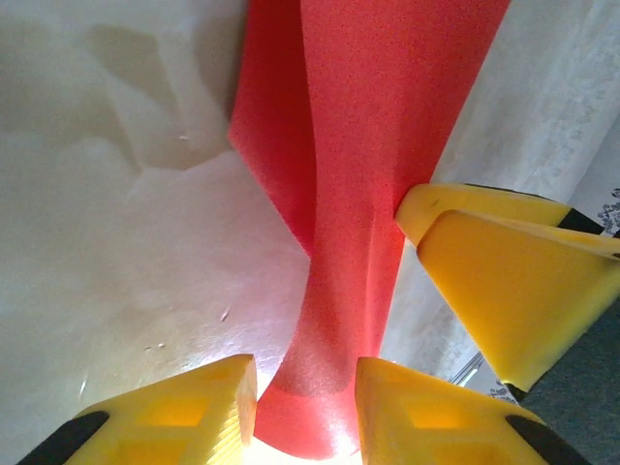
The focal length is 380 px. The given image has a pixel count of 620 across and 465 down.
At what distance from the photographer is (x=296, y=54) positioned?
73 millimetres

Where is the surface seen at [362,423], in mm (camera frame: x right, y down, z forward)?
(13, 42, 84)

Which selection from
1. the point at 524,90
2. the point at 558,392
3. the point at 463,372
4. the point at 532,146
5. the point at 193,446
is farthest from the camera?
the point at 463,372

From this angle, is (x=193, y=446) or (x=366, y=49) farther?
(x=366, y=49)

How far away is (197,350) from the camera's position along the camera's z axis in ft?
0.307

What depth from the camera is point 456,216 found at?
9.2 centimetres

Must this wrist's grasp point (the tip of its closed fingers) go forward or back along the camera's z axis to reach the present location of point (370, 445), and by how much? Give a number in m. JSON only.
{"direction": "back", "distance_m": 0.018}

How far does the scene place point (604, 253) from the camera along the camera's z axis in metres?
0.074

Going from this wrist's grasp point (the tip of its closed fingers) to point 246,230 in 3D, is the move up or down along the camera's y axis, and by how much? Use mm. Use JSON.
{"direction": "up", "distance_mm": 36}

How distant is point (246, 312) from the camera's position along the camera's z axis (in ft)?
0.332

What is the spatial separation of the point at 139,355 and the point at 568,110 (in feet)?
1.013

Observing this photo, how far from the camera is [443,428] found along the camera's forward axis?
2.37 inches

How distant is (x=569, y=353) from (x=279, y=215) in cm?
6.7

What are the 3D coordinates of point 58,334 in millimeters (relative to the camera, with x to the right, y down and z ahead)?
(-42, 17, 65)

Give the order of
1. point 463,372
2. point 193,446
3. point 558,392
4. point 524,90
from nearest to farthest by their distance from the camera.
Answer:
1. point 193,446
2. point 558,392
3. point 524,90
4. point 463,372

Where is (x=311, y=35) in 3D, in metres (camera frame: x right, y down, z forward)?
(0.002, -0.039, 0.073)

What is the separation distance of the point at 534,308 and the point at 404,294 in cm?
11.3

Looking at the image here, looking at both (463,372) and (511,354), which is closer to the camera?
(511,354)

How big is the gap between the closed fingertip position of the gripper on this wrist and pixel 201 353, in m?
0.027

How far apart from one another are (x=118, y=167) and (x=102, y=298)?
25 mm

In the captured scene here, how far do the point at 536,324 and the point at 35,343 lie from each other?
93 millimetres

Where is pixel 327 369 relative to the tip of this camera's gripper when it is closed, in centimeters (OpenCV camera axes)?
(0.9, 1.9, 5.8)

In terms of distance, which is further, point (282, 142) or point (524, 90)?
point (524, 90)

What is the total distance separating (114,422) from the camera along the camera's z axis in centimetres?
6.1

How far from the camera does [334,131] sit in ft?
0.301

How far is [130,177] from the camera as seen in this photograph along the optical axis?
0.061 metres

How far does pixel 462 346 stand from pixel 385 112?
0.380m
